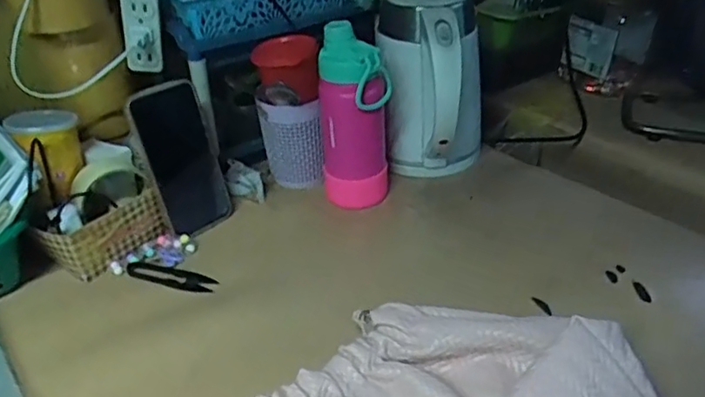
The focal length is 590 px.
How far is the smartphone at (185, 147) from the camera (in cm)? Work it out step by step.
Opposite edges: (154, 86), (203, 232)
Actual size across the view ≈ 16.9 cm
Size in the image = sqrt((203 - 154)^2 + (232 - 86)^2) = 154 px
Distance = focal length * actual size / size in the image = 590 * 16.9 / 154 = 64.7 cm
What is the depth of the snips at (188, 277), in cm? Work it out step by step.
Opposite edges: (127, 264), (218, 284)
Actual size across the view ≈ 9.6 cm
Size in the image = sqrt((218 - 127)^2 + (284 - 264)^2) = 93 px
Distance = focal length * actual size / size in the image = 590 * 9.6 / 93 = 60.9 cm
